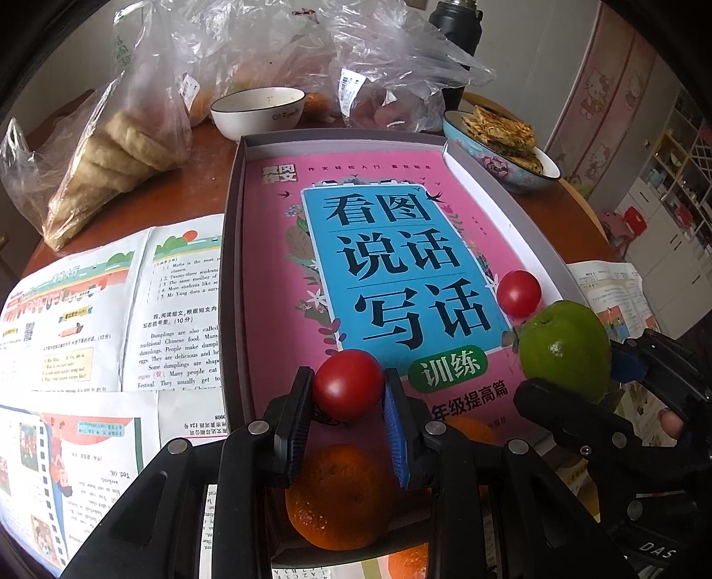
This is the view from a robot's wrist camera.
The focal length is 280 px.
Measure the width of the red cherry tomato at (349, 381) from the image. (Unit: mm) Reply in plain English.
Close to 30 mm.

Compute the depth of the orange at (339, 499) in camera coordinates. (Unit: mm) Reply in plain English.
Approximately 72 mm.

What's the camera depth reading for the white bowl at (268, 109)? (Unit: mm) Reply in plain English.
219 mm.

